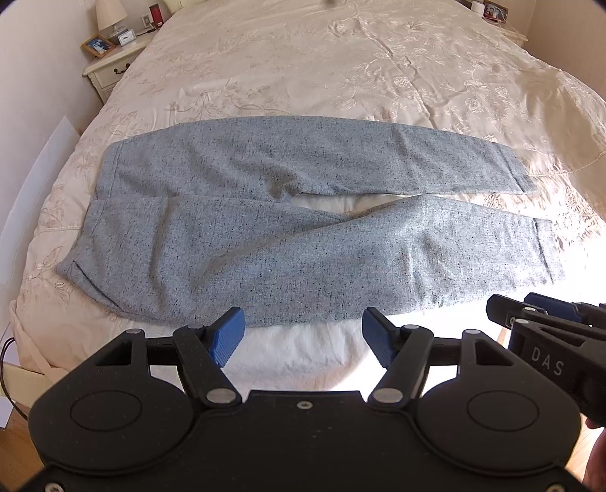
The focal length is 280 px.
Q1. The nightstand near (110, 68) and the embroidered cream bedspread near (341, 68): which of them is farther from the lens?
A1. the nightstand

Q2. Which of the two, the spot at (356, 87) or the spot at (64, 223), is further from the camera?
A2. the spot at (356, 87)

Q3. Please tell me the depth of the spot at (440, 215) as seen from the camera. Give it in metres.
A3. 0.370 m

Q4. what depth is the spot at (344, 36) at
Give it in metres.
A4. 0.707 m

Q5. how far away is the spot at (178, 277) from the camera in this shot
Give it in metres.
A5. 0.359 m

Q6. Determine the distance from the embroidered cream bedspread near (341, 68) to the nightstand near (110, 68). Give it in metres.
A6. 1.463 m

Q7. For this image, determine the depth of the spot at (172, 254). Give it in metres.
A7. 0.372 m

